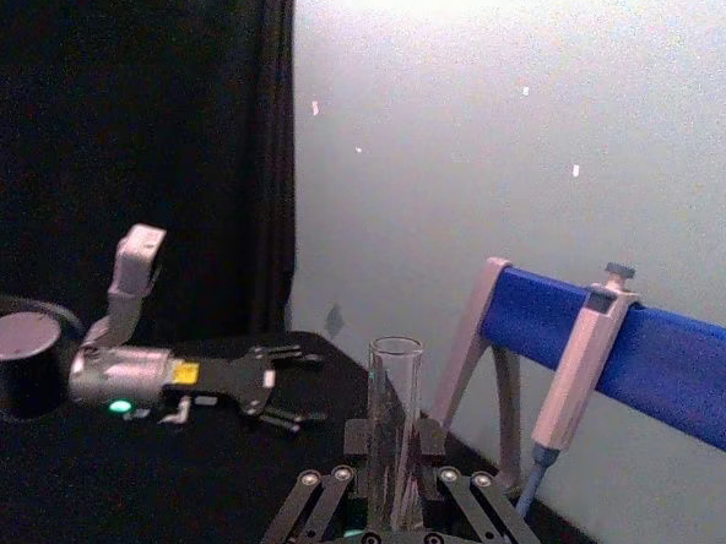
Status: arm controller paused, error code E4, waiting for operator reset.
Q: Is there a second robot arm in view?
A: Yes, there is another robot arm on the left.
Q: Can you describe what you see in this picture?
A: A clear glass tube stands between my gripper's fingers, with a pipette hanging on a blue and white stand to the right, another robot arm on the left, and a black curtain and pale wall behind.
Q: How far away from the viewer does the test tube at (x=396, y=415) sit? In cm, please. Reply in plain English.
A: Along the camera's viewing axis, the test tube at (x=396, y=415) is 14.2 cm out.
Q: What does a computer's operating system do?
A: It manages the computer's hardware and lets other programs run on it.
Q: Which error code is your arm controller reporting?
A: E4
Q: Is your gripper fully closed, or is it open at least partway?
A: Open partway, around a clear tube
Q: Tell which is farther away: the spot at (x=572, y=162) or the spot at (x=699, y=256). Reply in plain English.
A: Of the two, the spot at (x=572, y=162) and the spot at (x=699, y=256), the farther is the spot at (x=572, y=162).
